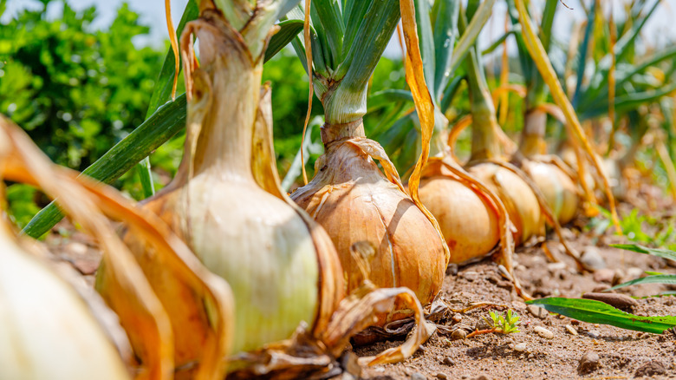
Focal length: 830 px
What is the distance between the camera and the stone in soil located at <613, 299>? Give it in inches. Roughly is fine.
Its depth is about 21 in.

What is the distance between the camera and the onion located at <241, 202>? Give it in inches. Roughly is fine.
Its depth is about 14 in.

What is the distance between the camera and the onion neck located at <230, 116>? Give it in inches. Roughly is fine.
Its depth is about 15 in.

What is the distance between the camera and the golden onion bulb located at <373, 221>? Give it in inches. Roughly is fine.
Its depth is about 18 in.

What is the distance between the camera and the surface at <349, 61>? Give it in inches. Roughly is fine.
Its depth is about 19 in.

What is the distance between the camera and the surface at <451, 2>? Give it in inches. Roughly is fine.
Its depth is about 24 in.

